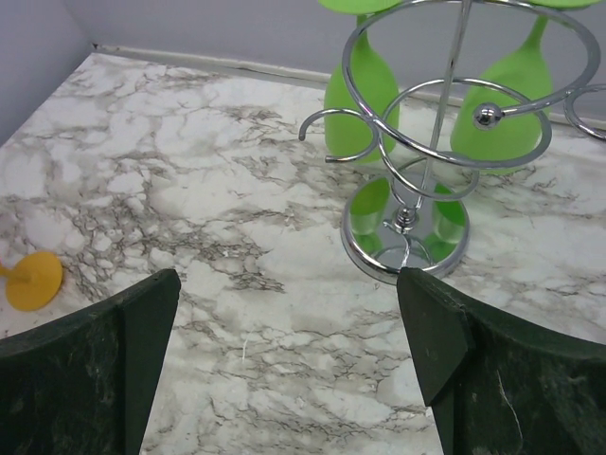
the rack seen at [418, 227] offset from the jaw tips along pointing direction (cm)	18.7
the rack seen at [418, 227] horizontal side vs hand	right
